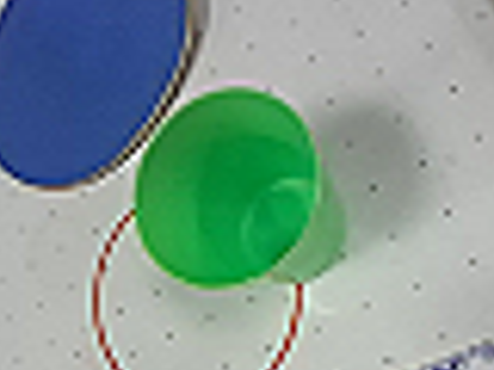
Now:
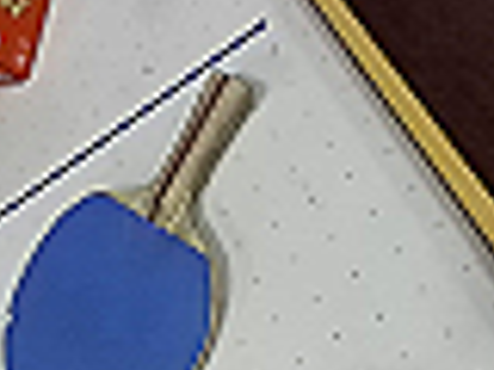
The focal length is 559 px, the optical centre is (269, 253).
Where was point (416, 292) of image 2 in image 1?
[398, 9]
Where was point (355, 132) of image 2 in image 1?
out of view
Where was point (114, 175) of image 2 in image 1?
out of view
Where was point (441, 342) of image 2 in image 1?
[417, 56]
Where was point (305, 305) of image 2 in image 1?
[282, 31]
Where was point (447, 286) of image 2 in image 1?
[431, 0]
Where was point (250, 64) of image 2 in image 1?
out of view
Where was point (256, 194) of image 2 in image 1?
out of view
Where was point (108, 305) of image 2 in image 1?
[82, 39]
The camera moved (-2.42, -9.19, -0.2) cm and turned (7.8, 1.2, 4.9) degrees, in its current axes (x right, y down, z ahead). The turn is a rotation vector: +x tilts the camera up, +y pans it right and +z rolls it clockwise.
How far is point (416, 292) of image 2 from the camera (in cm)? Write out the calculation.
Same point in image 1: (398, 9)
Lens distortion: small
Corrected for the turn = (398, 9) rotated by (-7.8, -1.2, -4.9) degrees = (363, 87)
Parallax in y = 87 − 292 = -205 px
Pixels from centre = 87 − 253 = -166 px
Depth = (focal length × move down − pixels from centre × move ahead) / parallax = (559 × (-9.19) − (-166) × (-0.2)) / (-205) = (-5137.21 − 33.2) / (-205) = -5170.41 / (-205) = 25.2 cm
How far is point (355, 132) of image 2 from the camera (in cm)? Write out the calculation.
Same point in image 1: out of view, so can't triangulate
Estimated depth ≈ 27.5 cm
